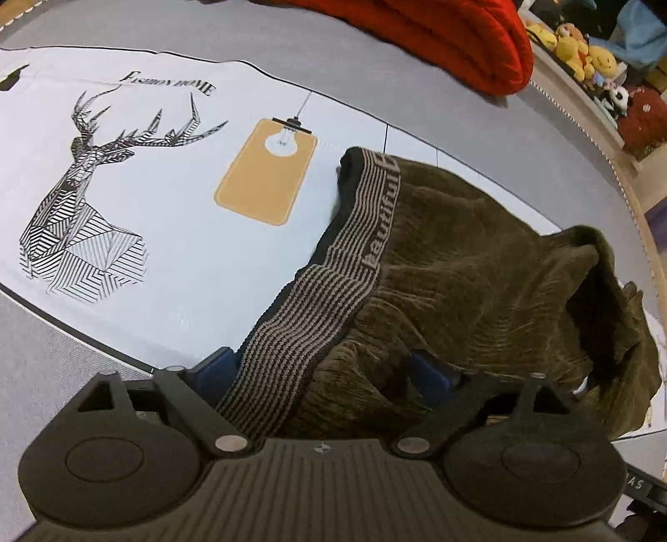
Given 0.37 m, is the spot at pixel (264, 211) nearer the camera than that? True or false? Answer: true
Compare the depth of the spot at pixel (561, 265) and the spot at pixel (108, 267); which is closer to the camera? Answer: the spot at pixel (108, 267)
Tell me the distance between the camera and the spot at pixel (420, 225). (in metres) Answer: 0.249 m
